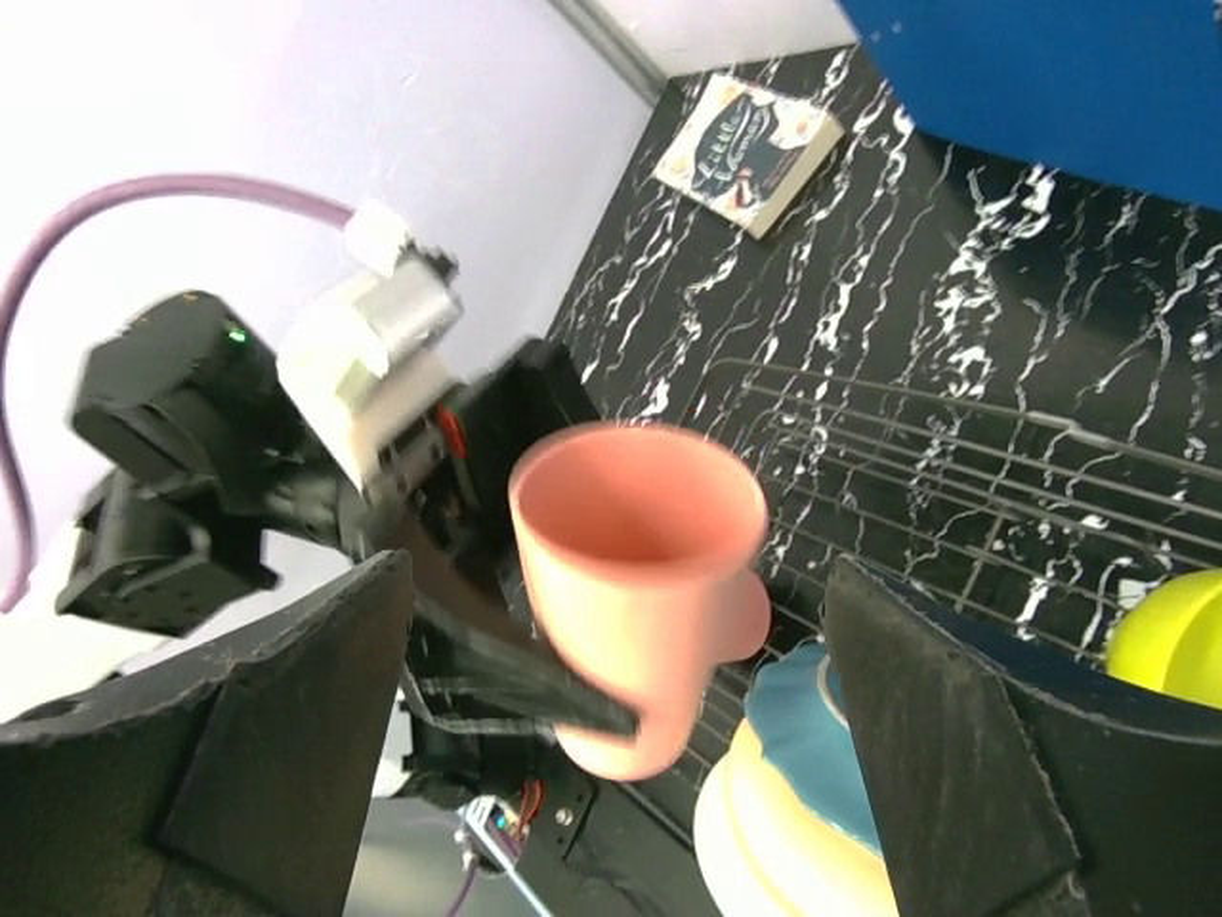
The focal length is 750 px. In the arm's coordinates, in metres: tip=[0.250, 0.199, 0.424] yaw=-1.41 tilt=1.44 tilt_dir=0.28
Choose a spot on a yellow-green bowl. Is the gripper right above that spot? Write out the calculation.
Yellow-green bowl: at (1165, 650)
Where the gripper would land: (1093, 772)
Gap right in the image ≈ 0.063 m
Gap up in the image ≈ 0.031 m
Image right, in the arm's axes = (cos(yaw), sin(yaw)) = (cos(-1.41), sin(-1.41)) = (0.160, -0.987)
Image up, in the arm's axes = (-sin(yaw), cos(yaw)) = (0.987, 0.160)
Move = gap right × image right + gap up × image up = 0.063 × (0.160, -0.987) + 0.031 × (0.987, 0.160) = (0.041, -0.057) m
New position = tip + move = (0.250, 0.199) + (0.041, -0.057) = (0.291, 0.142) m
Distance to move = √(0.041² + (-0.057)²) = 0.070 m
Lined up (within 0.02 m)? 0.070 ≥ 0.02, so no
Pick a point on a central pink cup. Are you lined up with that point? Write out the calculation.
Central pink cup: at (638, 520)
Where the gripper would land: (1093, 772)
Gap right in the image ≈ -0.087 m
Gap up in the image ≈ 0.078 m
Image right, in the arm's axes = (cos(yaw), sin(yaw)) = (cos(-1.41), sin(-1.41)) = (0.160, -0.987)
Image up, in the arm's axes = (-sin(yaw), cos(yaw)) = (0.987, 0.160)
Move = gap right × image right + gap up × image up = -0.087 × (0.160, -0.987) + 0.078 × (0.987, 0.160) = (0.063, 0.098) m
New position = tip + move = (0.250, 0.199) + (0.063, 0.098) = (0.313, 0.297) m
Distance to move = √(0.063² + 0.098²) = 0.117 m
Lined up (within 0.02 m)? 0.117 ≥ 0.02, so no
